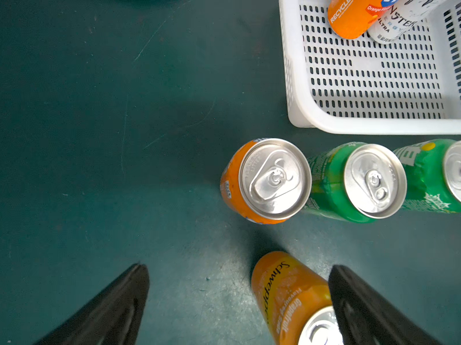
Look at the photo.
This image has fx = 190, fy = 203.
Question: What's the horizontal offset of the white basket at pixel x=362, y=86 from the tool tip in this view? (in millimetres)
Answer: right 183

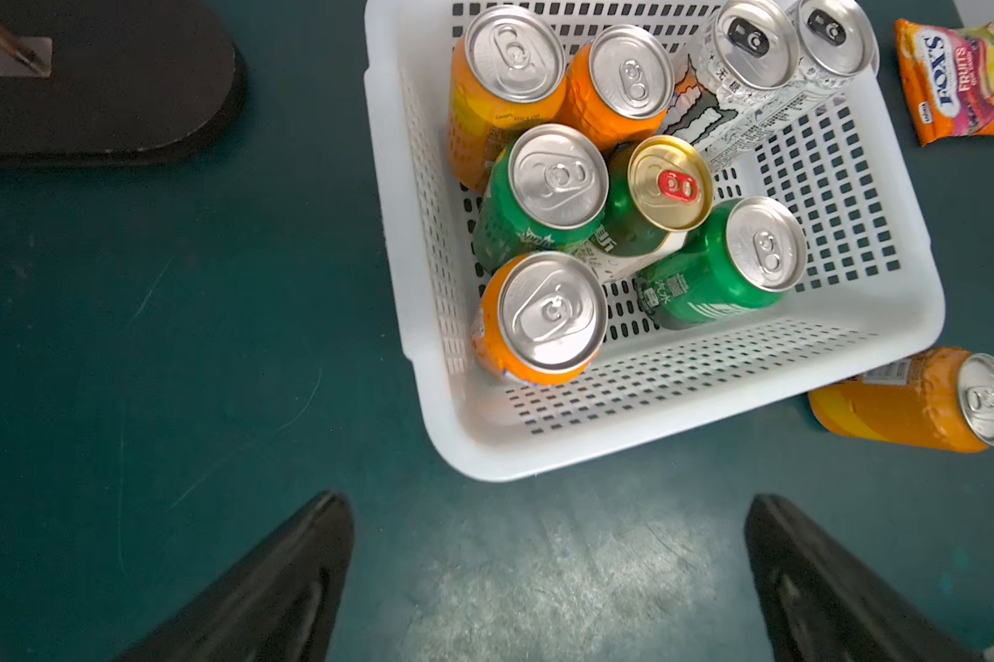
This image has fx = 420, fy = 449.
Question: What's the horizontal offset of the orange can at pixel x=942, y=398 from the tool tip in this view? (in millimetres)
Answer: right 250

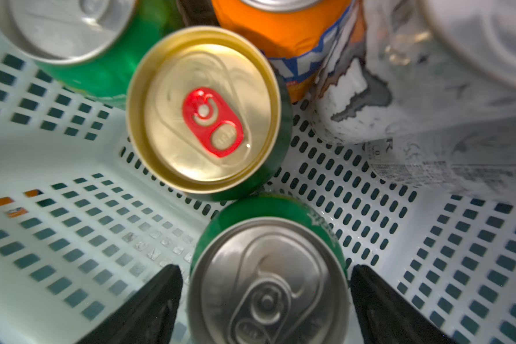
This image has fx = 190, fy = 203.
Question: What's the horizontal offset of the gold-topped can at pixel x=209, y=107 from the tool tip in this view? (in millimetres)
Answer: left 19

